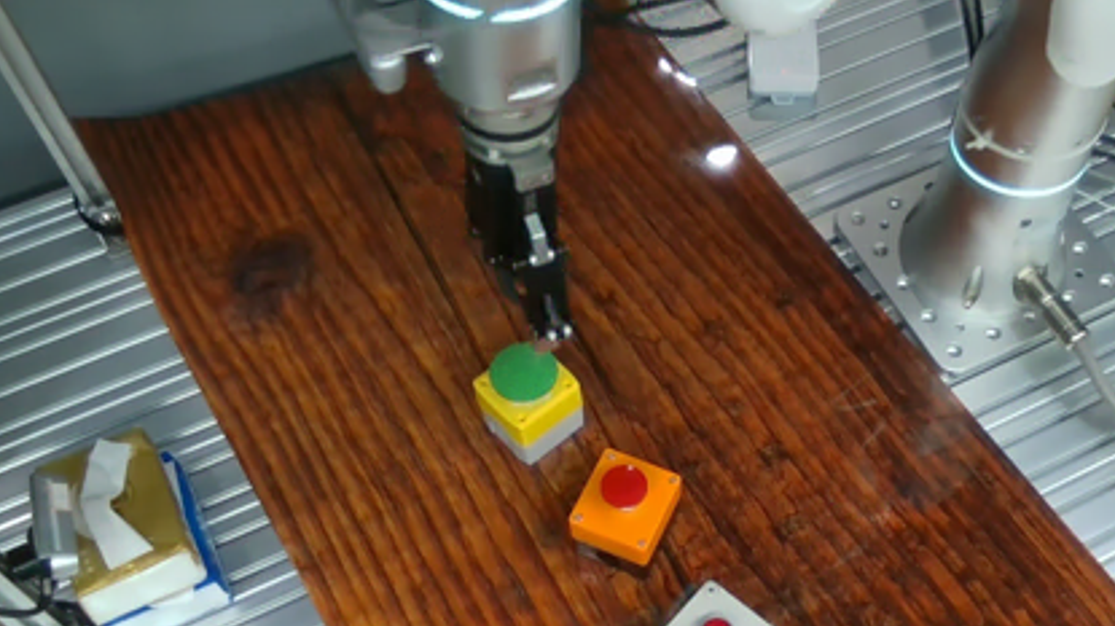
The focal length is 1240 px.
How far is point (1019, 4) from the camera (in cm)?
94.1
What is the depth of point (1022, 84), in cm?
98.3
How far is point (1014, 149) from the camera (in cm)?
103.7
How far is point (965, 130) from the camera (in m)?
1.069
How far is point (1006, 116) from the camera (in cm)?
101.5
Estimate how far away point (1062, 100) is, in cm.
98.1
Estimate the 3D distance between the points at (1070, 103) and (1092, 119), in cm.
3.9
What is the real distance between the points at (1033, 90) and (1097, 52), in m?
0.061
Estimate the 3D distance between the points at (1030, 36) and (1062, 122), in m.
0.085
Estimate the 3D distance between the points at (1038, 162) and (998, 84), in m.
0.080
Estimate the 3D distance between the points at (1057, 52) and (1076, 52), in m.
0.014
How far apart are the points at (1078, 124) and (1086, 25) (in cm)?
12.1
